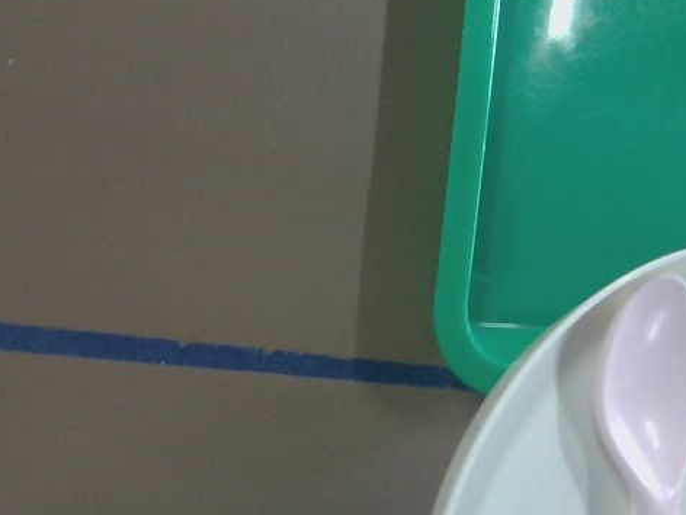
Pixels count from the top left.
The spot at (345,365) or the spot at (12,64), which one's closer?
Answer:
spot at (12,64)
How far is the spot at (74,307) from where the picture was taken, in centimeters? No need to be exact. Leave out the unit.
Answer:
25
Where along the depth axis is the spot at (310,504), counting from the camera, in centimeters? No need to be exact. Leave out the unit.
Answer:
28
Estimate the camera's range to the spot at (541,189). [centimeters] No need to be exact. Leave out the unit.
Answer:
29
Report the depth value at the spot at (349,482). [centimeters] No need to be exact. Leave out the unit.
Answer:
28
